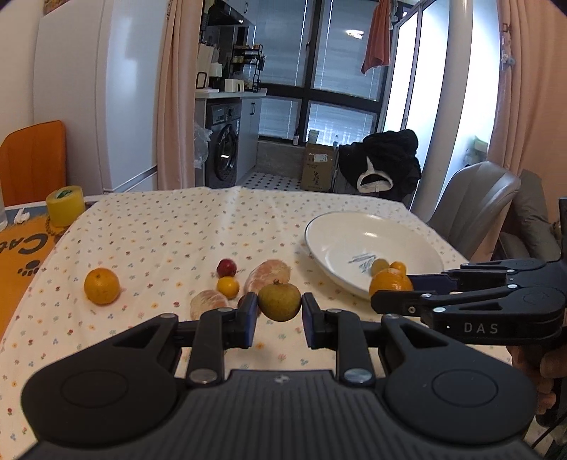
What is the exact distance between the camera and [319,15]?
6.640ft

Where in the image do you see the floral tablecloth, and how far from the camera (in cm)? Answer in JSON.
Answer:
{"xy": [177, 226], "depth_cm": 40.2}

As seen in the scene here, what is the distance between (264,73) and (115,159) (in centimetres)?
229.1

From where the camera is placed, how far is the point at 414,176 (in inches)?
45.68

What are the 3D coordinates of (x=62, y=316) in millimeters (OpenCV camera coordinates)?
(-244, 90, 208)

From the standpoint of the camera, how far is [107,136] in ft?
2.42

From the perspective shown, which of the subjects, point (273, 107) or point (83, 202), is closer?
point (83, 202)

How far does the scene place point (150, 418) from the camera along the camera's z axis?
4.0 cm

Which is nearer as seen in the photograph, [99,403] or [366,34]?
[99,403]

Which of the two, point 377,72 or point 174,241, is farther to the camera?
point 377,72

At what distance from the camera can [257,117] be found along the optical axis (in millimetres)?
2519

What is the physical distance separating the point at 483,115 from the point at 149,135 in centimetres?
165.9

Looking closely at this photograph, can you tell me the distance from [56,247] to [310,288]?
37.8 cm

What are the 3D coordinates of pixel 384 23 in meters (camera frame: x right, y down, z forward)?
(0.814, -1.686, 1.447)

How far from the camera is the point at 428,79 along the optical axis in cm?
131.0

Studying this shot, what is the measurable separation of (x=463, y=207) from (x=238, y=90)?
1.78 metres

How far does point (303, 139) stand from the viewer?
2758 mm

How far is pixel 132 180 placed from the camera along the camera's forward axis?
95.9 cm
